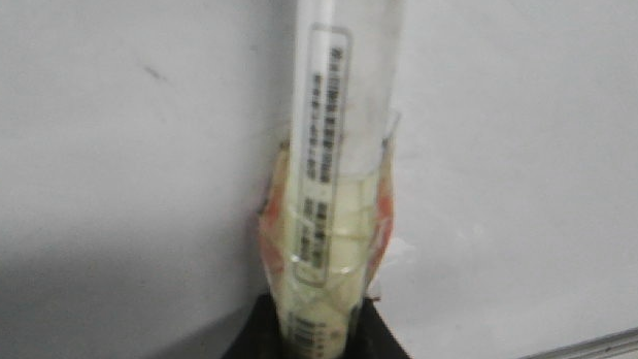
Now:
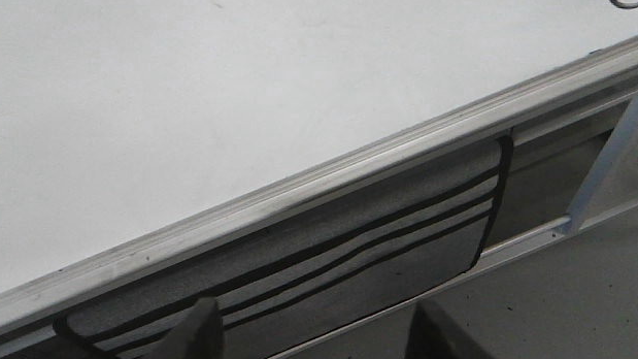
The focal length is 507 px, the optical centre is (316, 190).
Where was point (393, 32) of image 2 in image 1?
[545, 195]
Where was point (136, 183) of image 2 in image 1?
out of view
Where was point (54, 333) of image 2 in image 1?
out of view
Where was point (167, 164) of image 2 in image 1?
out of view
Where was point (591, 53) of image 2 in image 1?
out of view
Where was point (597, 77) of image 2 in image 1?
out of view
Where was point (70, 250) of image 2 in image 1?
out of view
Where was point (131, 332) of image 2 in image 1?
out of view
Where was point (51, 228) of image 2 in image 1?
out of view
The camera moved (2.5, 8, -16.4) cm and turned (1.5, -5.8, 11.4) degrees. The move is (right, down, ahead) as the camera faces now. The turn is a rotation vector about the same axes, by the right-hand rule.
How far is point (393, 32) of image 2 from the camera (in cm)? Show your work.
Match in image 1: (545, 195)
Lens distortion: small
Corrected for the turn = (545, 195) rotated by (-1.5, 5.8, -11.4) degrees = (607, 156)
Disparity in x = 607 - 393 = 214 px
Pixels from centre = 607 - 316 = 291 px
Depth = (focal length * move right - pixels from centre * move ahead) / disparity = (507 * 2.5 - 291 * (-16.4)) / 214 = (1267.5 - (-4772.4)) / 214 = 6039.9 / 214 = 28.2 cm
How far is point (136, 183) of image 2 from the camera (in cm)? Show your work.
Match in image 1: out of view, so can't triangulate
Depth by eye ≈ 28.5 cm
